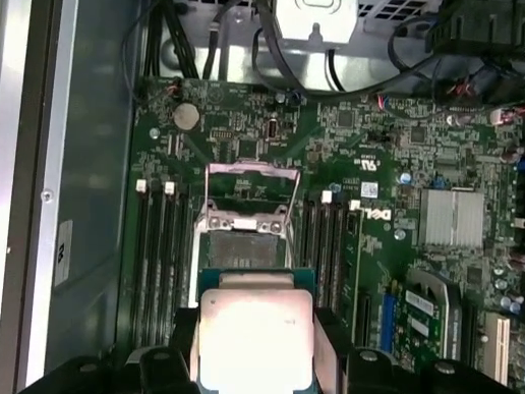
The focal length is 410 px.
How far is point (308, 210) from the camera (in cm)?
30.6
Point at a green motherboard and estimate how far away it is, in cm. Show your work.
Pixel: (392, 193)
Edges: (126, 211), (511, 248)
Apparent size = √((511 - 126)² + (248 - 211)²) = 387 px
Real size ≈ 29.9 cm
Depth = focal length × real size / apparent size = 410 × 29.9 / 387 = 31.7 cm
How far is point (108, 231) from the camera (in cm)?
27.3
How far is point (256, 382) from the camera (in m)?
0.149
